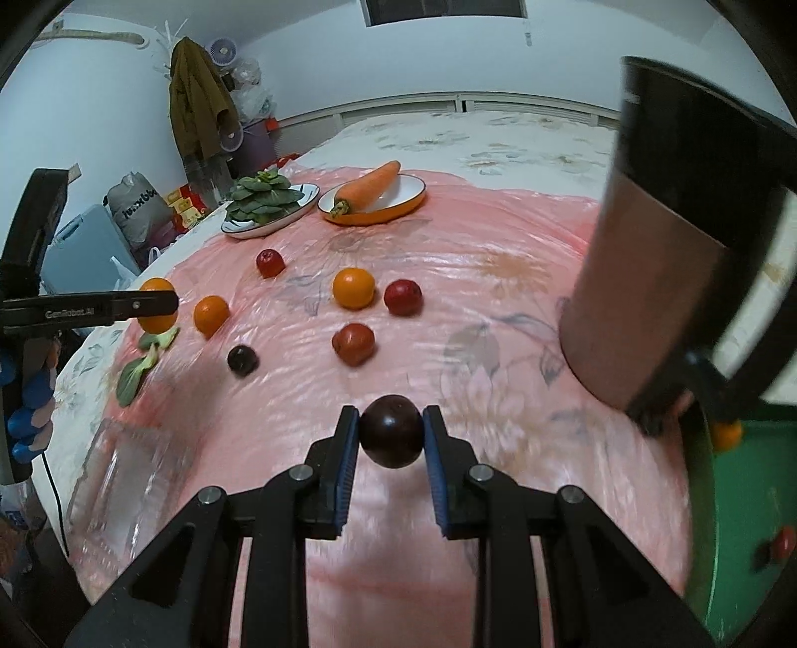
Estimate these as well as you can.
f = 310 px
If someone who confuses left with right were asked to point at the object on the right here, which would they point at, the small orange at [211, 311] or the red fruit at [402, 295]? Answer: the small orange
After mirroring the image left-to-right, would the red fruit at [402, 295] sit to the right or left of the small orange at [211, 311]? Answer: left
